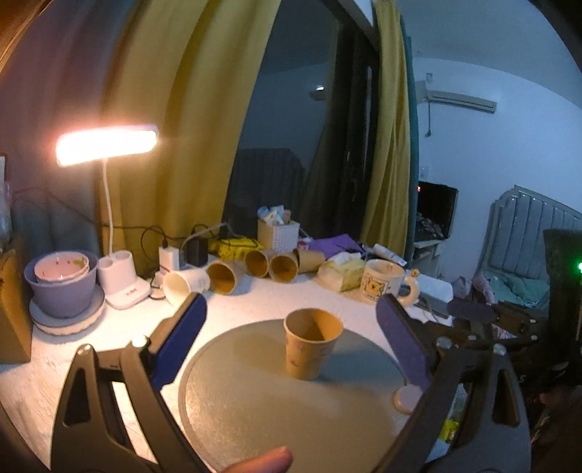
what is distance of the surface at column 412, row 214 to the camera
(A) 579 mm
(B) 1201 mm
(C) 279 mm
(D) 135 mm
B
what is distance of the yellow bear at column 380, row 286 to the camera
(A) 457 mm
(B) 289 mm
A
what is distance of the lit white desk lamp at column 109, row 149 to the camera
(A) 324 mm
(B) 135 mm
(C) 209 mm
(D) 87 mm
C
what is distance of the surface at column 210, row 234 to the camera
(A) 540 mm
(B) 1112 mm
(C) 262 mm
A
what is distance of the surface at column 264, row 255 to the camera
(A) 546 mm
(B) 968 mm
A
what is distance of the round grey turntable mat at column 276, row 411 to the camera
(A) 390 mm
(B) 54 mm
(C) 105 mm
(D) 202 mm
D
